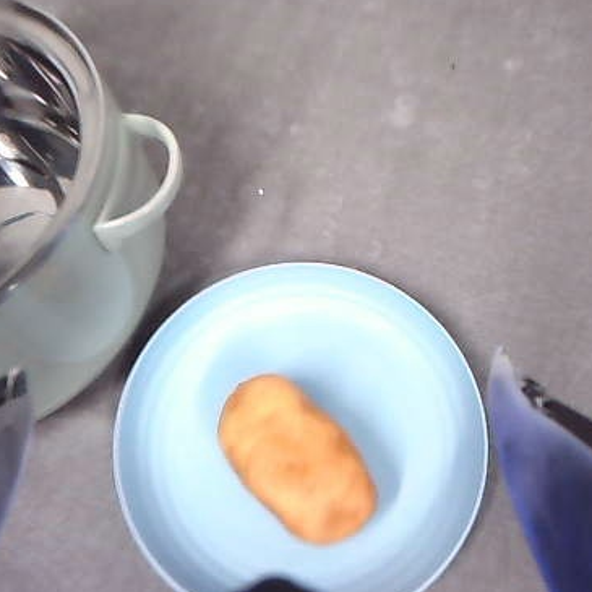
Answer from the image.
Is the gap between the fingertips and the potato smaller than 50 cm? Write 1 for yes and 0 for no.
1
